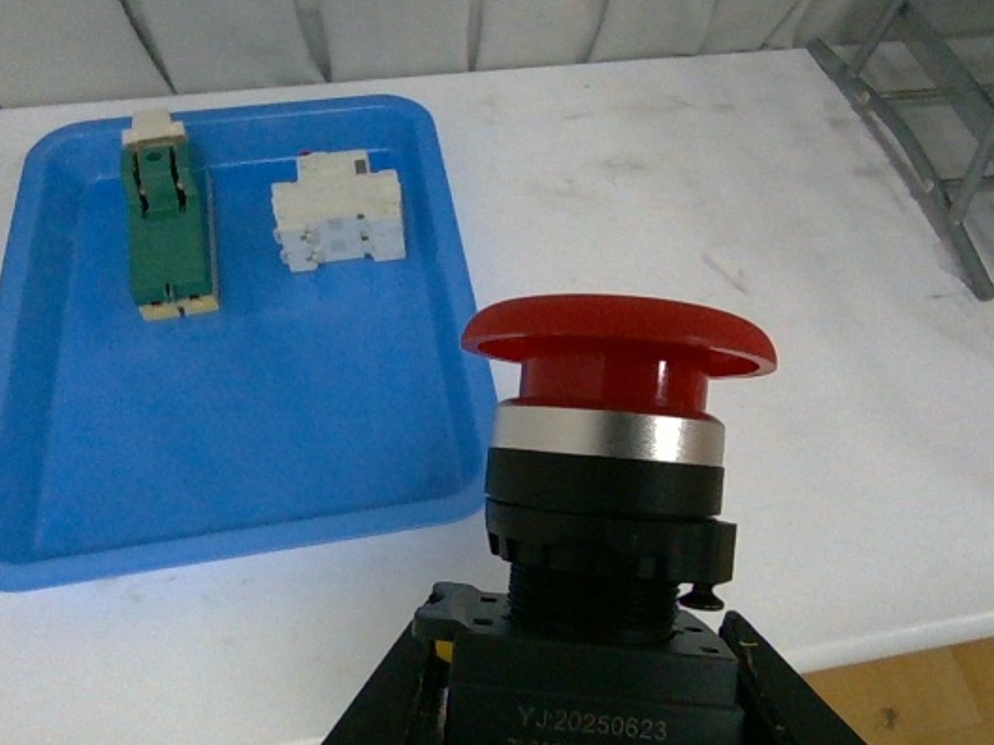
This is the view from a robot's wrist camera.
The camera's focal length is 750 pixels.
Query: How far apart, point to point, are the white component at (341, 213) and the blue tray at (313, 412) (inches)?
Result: Approx. 4.8 in.
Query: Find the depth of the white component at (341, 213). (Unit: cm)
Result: Approx. 43.8 cm.
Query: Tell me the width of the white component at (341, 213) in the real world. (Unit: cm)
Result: Approx. 7.4 cm.
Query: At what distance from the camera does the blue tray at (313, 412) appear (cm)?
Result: Approx. 41.1 cm.
